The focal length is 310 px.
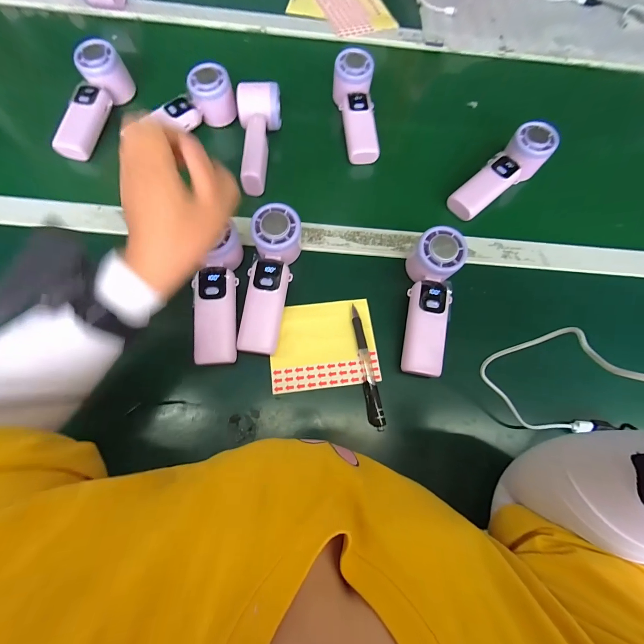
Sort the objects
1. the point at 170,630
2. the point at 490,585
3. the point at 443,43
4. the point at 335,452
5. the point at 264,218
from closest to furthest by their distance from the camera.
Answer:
the point at 170,630 < the point at 490,585 < the point at 335,452 < the point at 264,218 < the point at 443,43

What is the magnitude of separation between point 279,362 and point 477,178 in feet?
1.178

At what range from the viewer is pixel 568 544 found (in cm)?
20.8

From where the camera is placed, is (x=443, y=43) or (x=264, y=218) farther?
(x=443, y=43)

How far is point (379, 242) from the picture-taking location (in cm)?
41.1

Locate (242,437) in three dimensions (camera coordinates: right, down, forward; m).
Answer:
(-0.082, 0.119, 0.321)

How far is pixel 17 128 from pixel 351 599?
49.72 inches

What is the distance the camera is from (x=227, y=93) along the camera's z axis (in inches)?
17.22

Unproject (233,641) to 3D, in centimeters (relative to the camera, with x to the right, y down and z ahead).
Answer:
(-4.0, 14.3, 13.9)

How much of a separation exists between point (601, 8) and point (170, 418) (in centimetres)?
111.1

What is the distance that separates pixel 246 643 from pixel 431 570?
115mm

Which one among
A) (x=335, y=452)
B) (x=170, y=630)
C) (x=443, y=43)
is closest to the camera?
(x=170, y=630)

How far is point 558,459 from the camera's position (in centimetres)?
23.4

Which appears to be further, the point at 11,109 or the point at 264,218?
the point at 11,109

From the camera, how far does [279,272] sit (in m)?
0.345

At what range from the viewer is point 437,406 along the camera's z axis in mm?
515

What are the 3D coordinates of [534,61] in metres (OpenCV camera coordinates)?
(0.388, -0.477, 0.569)

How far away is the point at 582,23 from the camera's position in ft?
2.018

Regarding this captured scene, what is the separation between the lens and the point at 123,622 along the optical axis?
0.134 metres

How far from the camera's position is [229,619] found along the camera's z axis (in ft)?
0.478

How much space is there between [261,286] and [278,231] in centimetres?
6.3

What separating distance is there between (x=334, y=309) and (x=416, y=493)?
20.5 cm

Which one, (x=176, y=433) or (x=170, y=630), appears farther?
(x=176, y=433)
